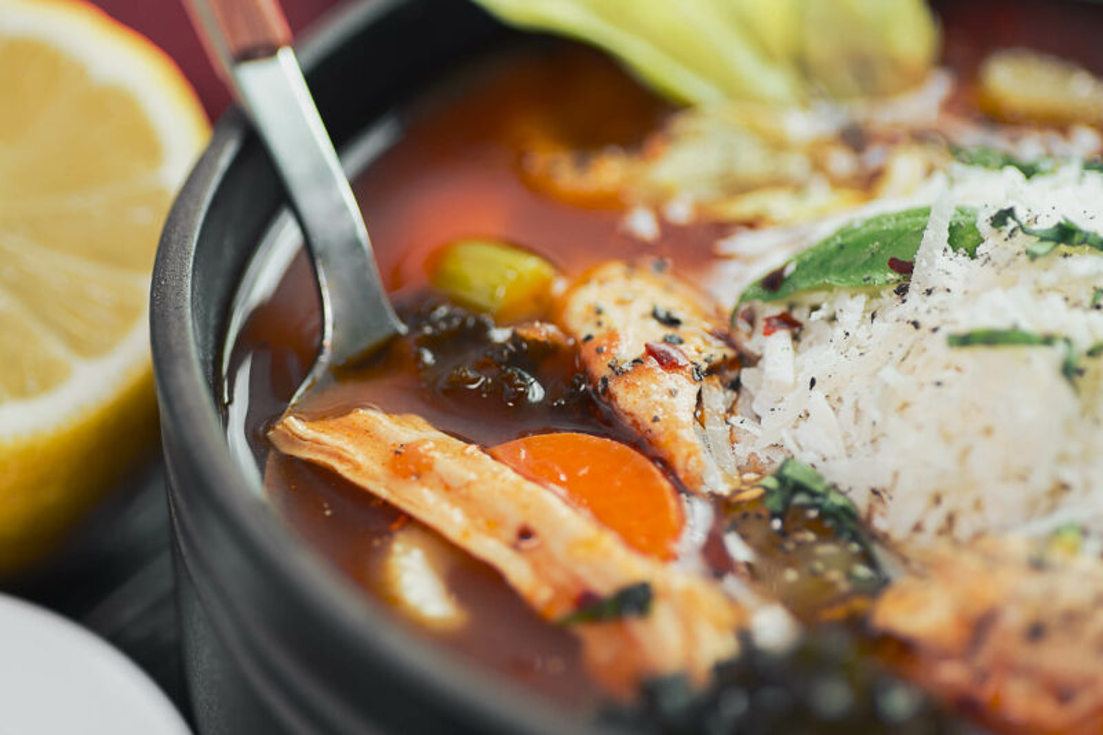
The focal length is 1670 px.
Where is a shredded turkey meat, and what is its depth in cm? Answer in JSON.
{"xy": [530, 541], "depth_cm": 20.4}
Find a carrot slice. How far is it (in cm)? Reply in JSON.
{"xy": [604, 486], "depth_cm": 21.4}
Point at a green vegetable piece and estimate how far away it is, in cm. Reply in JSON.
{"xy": [863, 254], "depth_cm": 23.0}
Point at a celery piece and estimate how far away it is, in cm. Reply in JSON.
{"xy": [494, 279], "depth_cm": 25.0}
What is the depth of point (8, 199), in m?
0.269
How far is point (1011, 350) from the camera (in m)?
0.200
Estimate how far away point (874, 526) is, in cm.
20.7
